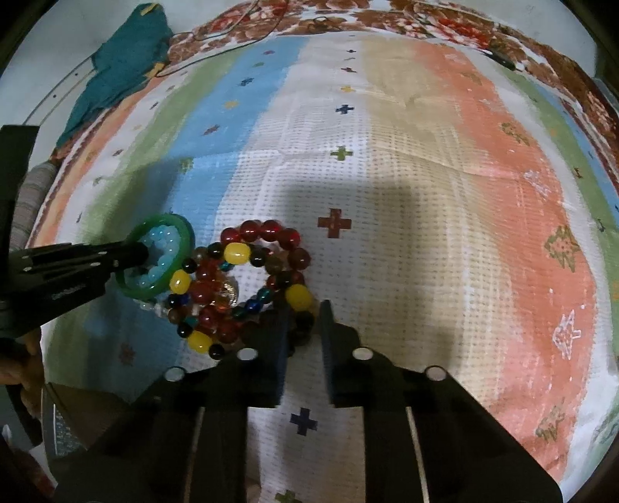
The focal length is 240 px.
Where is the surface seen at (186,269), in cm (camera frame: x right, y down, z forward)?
(-6.8, 0.9, 11.9)

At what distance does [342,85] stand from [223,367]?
0.269m

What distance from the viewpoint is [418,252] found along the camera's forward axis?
12.5 cm

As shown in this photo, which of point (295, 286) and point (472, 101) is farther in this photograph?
point (472, 101)

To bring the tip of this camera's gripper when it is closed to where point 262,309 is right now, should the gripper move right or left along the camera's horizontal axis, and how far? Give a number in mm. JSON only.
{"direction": "left", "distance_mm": 27}

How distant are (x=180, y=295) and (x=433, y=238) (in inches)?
5.96

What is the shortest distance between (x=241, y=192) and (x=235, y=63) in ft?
1.066

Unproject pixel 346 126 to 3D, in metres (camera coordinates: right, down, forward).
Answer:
(0.030, -0.104, 0.174)

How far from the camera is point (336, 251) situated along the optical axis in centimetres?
13.3

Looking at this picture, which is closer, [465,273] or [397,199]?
[465,273]

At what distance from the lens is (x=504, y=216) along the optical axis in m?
0.124

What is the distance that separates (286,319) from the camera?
9.9cm

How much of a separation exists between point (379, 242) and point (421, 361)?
70 mm

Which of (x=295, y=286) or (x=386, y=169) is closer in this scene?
(x=295, y=286)

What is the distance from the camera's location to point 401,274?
12.2 centimetres

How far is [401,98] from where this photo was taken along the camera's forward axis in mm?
193

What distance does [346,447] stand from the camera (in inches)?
3.49

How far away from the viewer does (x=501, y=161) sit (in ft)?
0.466

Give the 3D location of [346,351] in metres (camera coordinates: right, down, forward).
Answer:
(0.013, 0.036, 0.081)

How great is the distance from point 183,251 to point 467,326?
178mm

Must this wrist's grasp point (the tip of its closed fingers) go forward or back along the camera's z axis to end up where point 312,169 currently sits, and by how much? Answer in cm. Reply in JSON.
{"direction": "forward", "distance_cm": 3.0}

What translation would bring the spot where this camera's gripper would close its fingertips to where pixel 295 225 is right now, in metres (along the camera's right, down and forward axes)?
(-0.009, -0.053, 0.015)

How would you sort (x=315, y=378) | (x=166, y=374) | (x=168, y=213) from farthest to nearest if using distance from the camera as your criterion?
(x=168, y=213)
(x=315, y=378)
(x=166, y=374)

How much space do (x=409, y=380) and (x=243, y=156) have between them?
0.188 metres

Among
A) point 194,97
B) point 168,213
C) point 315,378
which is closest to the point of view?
point 315,378

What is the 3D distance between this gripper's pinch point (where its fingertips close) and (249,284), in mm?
40

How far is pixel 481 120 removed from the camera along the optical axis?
0.549ft
